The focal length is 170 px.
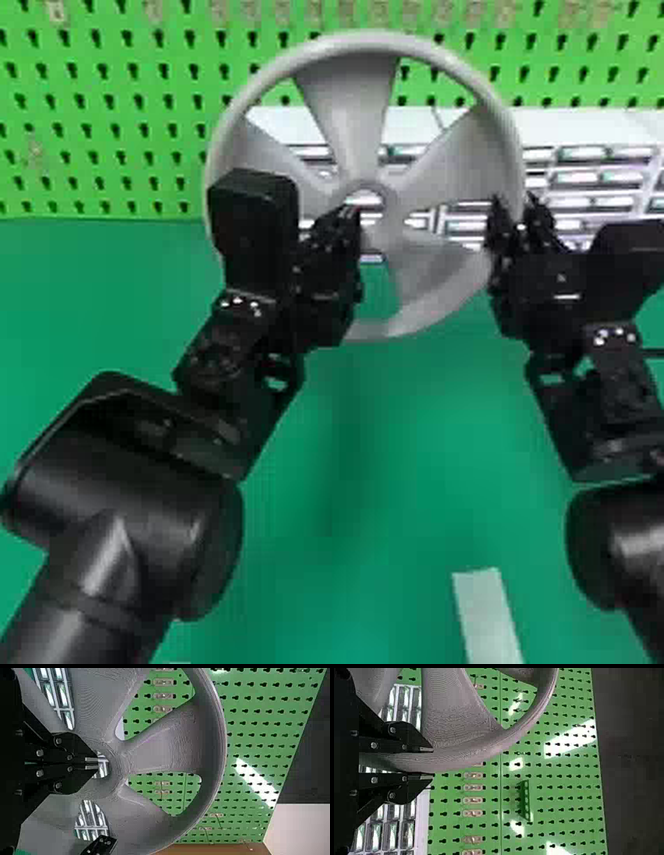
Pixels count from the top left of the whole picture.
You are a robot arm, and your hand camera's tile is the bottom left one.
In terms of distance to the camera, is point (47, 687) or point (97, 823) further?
point (97, 823)

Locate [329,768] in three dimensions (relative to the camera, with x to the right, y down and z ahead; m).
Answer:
(0.872, 0.033, 0.881)

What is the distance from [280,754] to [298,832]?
69.3cm

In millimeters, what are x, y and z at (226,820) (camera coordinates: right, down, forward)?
(345, 319, 928)

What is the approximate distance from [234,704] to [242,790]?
1.404 feet

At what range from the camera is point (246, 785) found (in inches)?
32.84

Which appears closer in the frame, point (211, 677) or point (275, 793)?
point (211, 677)

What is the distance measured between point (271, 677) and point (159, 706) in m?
0.441

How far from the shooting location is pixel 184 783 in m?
0.826

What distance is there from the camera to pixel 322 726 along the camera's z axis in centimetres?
78.4

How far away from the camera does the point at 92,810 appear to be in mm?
694

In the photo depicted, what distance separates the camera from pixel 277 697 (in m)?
0.664

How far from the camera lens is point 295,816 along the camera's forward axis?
1038mm

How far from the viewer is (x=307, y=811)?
40.28 inches

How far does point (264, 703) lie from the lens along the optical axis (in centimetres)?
67.2

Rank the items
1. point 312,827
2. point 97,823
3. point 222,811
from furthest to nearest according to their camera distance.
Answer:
point 312,827
point 222,811
point 97,823

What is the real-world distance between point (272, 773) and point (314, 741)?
26.1 cm
